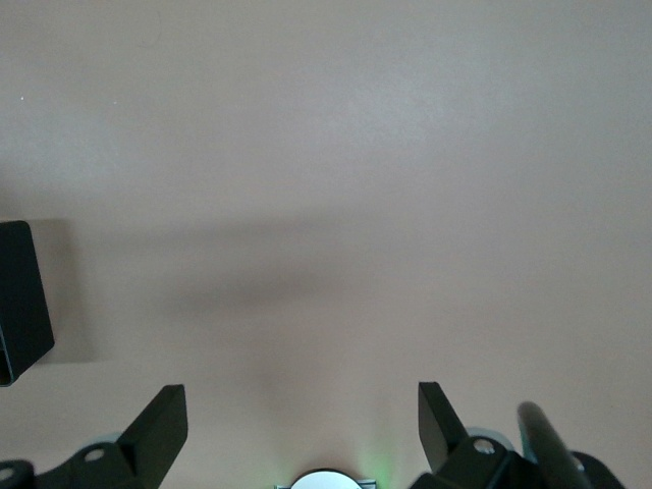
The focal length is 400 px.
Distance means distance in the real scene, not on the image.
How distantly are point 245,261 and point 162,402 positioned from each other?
0.503m

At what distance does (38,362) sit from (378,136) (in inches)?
27.25

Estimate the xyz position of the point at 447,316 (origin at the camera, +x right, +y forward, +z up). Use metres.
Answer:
(0.194, 0.643, -0.115)

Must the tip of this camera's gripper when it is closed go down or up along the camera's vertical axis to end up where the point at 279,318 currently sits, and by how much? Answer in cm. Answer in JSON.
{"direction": "down", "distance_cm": 5.9}

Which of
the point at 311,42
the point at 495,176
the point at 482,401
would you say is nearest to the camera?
the point at 311,42

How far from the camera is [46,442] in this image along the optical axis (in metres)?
0.719

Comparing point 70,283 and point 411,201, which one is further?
point 70,283

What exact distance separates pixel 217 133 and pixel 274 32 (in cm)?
16.5

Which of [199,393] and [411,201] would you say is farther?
[199,393]

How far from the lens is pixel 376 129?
0.578 metres

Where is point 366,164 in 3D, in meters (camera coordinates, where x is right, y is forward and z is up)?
(0.056, 0.591, 0.122)

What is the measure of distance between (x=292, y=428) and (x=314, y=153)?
1.568 feet

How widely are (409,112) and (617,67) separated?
0.297 metres

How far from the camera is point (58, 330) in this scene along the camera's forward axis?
2.181 feet

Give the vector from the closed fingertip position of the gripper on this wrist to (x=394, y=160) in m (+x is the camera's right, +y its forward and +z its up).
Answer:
(0.109, 0.424, 0.187)

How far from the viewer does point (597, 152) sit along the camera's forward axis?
1.893ft

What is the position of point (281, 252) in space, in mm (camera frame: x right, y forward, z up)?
(-74, 625, -10)

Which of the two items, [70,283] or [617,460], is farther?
[617,460]

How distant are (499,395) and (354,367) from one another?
0.256 m

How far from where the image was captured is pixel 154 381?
26.93 inches

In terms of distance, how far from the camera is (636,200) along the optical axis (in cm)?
59.1

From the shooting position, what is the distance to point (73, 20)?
1.821 feet

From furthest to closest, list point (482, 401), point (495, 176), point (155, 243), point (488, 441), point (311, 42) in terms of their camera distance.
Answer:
point (482, 401) > point (155, 243) > point (495, 176) > point (311, 42) > point (488, 441)

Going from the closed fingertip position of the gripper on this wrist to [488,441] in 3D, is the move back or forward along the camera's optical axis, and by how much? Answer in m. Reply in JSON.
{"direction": "back", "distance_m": 0.054}

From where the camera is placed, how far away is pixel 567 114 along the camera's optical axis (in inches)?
22.29

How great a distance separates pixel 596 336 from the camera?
64.3 centimetres

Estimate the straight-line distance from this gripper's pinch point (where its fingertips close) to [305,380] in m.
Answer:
0.541
